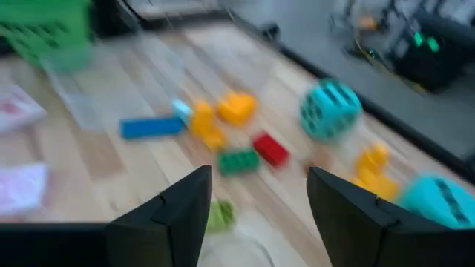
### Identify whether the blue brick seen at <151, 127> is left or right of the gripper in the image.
left

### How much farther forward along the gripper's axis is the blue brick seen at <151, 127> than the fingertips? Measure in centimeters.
29.3 centimeters

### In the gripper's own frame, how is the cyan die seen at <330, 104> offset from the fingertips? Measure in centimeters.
14.9 centimeters to the right, 4.1 centimeters down, 30.9 centimeters forward

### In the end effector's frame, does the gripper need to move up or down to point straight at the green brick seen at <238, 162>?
down

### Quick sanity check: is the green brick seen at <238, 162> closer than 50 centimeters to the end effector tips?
yep

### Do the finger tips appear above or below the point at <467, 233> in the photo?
above

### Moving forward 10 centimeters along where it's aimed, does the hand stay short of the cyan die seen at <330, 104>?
yep

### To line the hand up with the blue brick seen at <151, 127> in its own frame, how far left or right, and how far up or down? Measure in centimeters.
15.8 centimeters to the left, 7.7 centimeters down

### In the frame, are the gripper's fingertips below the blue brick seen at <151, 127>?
yep

